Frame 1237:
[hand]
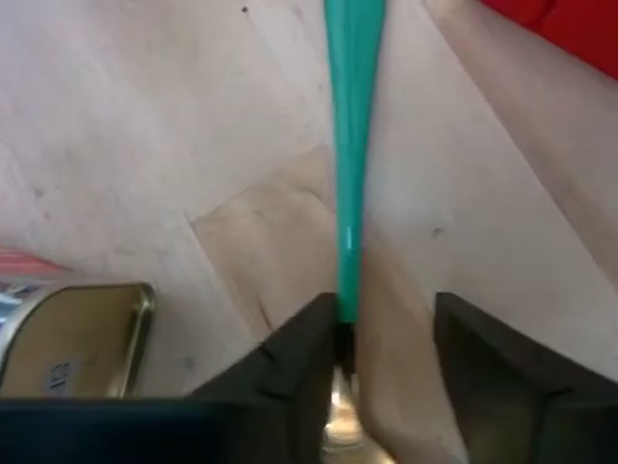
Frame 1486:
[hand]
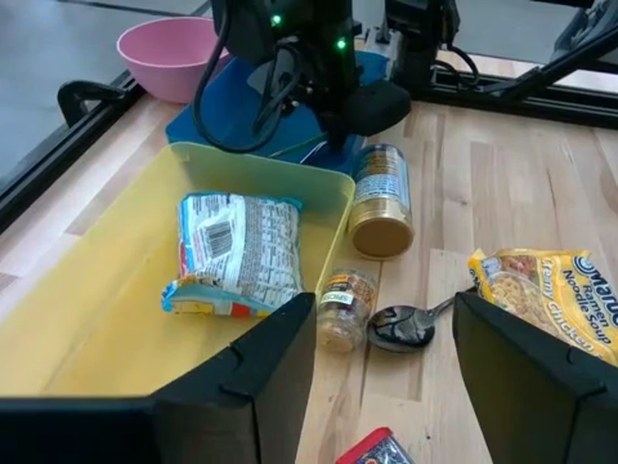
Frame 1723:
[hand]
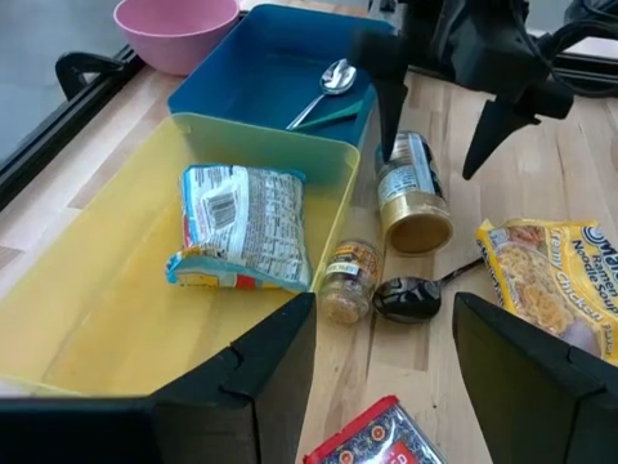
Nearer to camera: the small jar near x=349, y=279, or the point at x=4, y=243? the small jar near x=349, y=279
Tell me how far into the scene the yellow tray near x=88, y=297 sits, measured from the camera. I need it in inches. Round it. 14in
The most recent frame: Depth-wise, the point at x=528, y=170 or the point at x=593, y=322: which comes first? the point at x=593, y=322
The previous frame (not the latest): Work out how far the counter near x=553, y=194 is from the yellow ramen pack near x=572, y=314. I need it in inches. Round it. 8in
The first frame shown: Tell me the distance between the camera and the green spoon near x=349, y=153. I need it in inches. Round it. 4in
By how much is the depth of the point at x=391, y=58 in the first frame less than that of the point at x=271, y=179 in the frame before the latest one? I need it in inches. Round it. 12in
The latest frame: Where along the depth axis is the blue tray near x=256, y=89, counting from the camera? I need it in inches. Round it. 22in
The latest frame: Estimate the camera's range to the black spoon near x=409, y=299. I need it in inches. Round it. 12in
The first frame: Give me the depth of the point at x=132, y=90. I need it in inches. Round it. 5in
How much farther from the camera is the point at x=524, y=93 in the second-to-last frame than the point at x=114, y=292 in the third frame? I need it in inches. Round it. 8in
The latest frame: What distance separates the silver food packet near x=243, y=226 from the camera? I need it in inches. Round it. 13in
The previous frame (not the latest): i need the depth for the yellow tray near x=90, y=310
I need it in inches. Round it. 14in
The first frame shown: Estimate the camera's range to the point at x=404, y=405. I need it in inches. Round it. 4in
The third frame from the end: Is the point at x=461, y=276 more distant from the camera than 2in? yes
